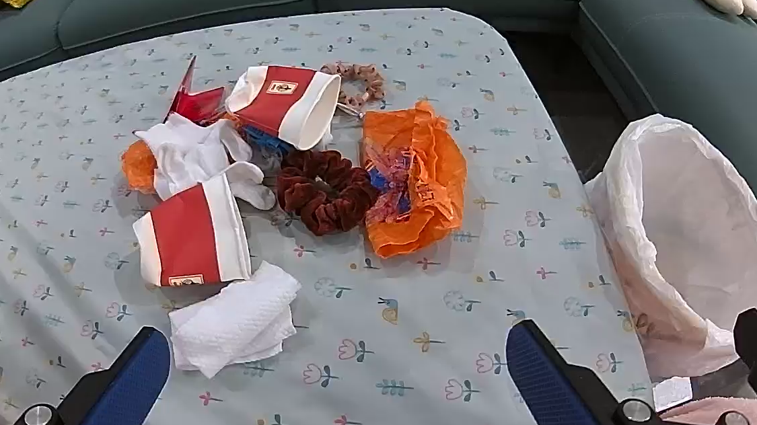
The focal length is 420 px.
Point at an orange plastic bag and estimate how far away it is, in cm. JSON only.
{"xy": [413, 152], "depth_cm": 35.0}
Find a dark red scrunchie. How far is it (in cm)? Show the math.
Position in the image: (308, 173)
Edge pixels: (302, 220), (344, 158)
Apparent size = √((344 − 302)² + (220 − 158)²) = 75 px
Real size ≈ 6.2 cm
Distance from the camera = focal length × real size ÷ apparent size = 420 × 6.2 ÷ 75 = 34.7 cm
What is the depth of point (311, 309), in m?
0.298
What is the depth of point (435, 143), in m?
0.352
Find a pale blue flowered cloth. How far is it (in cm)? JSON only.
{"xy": [5, 255], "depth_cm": 34.2}
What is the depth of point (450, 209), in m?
0.302
